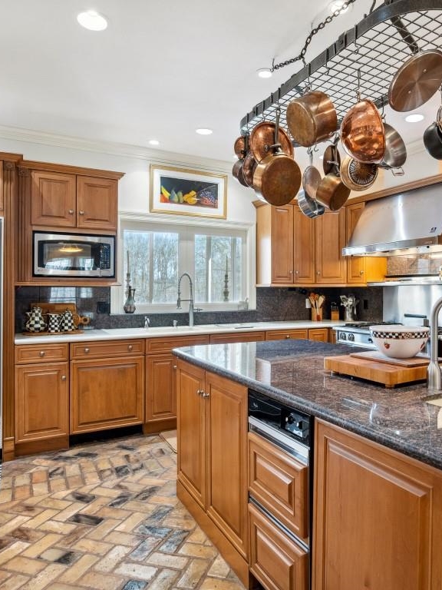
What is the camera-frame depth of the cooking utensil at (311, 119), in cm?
179.0
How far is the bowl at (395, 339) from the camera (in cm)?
188.0
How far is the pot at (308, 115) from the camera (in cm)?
179.0
